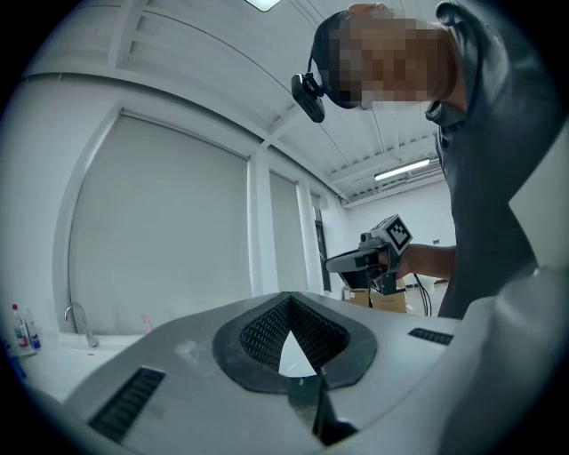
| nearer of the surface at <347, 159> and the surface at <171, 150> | surface at <171, 150> |
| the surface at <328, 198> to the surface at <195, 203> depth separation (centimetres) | 197 |
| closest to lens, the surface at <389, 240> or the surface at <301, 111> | surface at <389, 240> |
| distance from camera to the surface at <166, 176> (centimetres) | 87 |
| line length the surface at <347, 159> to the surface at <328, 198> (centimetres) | 97 |
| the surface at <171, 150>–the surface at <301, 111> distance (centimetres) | 137 |
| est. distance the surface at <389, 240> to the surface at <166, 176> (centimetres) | 143 |
